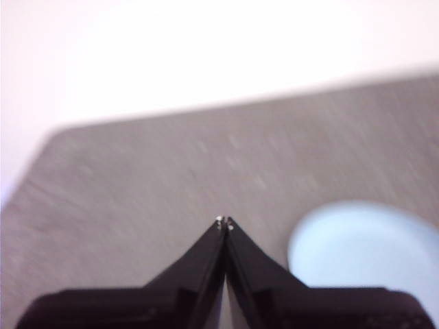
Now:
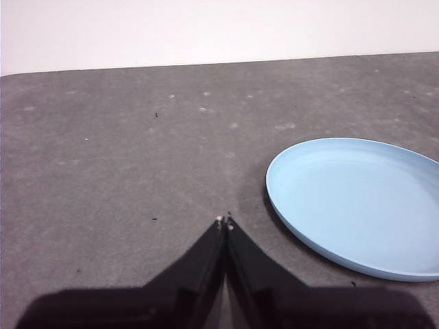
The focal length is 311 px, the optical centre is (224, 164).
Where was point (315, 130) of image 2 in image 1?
[336, 187]
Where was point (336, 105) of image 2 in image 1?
[358, 153]
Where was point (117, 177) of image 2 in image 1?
[161, 248]
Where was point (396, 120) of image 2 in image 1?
[417, 171]
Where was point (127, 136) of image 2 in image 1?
[166, 199]
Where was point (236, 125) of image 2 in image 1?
[262, 181]
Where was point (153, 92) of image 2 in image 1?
[187, 143]
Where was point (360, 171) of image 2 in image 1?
[375, 241]
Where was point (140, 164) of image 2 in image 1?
[179, 232]
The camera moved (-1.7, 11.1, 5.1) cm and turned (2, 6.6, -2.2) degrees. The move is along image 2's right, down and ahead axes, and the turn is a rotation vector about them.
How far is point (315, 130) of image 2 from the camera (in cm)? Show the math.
In image 1: (336, 187)
Lens distortion: small
With the camera's turn undone = (336, 187) rotated by (-2, -6.6, 2.2) degrees = (296, 200)
Disparity in y = 200 − 130 = 70 px
Pixels from centre = 200 − 164 = 36 px
Depth = (focal length × move down − pixels from centre × move ahead) ÷ disparity = (311 × 11.1 − 36 × 5.1) ÷ 70 = (3452.1 − 183.6) ÷ 70 = 3268.5 ÷ 70 = 46.7 cm
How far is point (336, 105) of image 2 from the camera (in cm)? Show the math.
In image 1: (358, 153)
Lens distortion: small
With the camera's turn undone = (358, 153) rotated by (-2, -6.6, 2.2) degrees = (317, 168)
Disparity in y = 168 − 105 = 63 px
Pixels from centre = 168 − 164 = 4 px
Depth = (focal length × move down − pixels from centre × move ahead) ÷ disparity = (311 × 11.1 − 4 × 5.1) ÷ 63 = (3452.1 − 20.4) ÷ 63 = 3431.7 ÷ 63 = 54.5 cm
